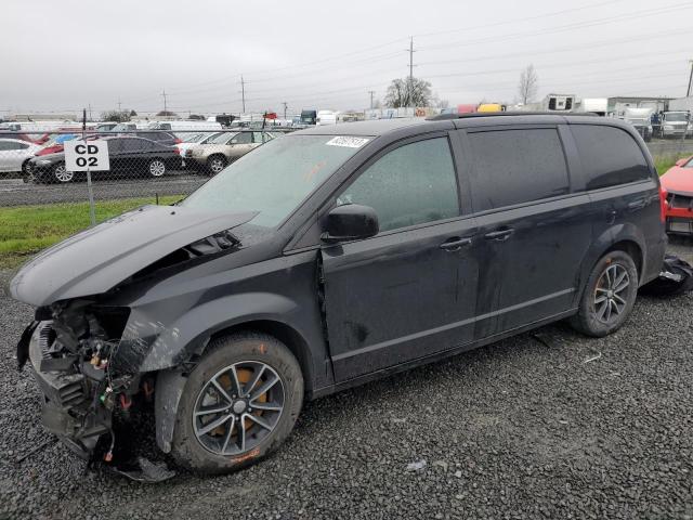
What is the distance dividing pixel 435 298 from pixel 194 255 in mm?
1493

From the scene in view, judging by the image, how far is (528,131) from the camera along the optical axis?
3965 mm

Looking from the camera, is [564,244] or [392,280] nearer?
[392,280]

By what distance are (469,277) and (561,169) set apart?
1244mm

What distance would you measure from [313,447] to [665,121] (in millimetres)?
34984

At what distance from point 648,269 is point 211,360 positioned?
12.6 feet

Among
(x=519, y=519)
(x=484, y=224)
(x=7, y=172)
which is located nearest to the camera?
(x=519, y=519)

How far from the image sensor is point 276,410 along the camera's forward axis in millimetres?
2947

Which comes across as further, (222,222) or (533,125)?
(533,125)

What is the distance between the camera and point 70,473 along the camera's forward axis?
2.84 metres

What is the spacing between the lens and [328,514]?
8.29 feet

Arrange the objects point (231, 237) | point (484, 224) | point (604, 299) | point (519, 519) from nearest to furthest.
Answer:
point (519, 519), point (231, 237), point (484, 224), point (604, 299)

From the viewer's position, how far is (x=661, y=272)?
5.18 m

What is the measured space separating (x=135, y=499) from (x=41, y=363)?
83cm

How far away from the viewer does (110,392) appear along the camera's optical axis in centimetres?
255

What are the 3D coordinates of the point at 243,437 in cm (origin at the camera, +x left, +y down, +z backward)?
(54, 93, -286)

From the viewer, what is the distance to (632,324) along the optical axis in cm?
479

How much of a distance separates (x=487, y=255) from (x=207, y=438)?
204cm

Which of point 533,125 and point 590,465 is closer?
point 590,465

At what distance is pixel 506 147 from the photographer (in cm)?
377

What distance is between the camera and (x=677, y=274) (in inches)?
211

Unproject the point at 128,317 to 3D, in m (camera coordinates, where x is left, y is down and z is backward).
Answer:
(1.05, 0.28, -2.61)

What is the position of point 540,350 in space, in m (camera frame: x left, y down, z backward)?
(-1.53, 0.71, -4.29)
